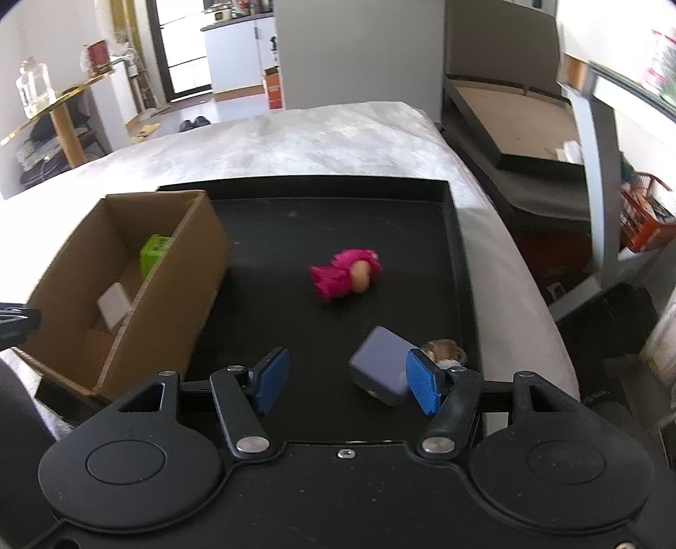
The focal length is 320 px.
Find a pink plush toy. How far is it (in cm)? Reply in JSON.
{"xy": [350, 271], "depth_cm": 24.8}
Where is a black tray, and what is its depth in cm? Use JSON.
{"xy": [287, 224], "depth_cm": 32.6}
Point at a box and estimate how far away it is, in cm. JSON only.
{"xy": [111, 246], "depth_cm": 25.8}
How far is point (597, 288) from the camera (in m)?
0.423
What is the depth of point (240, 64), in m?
1.916
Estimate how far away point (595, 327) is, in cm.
42.2
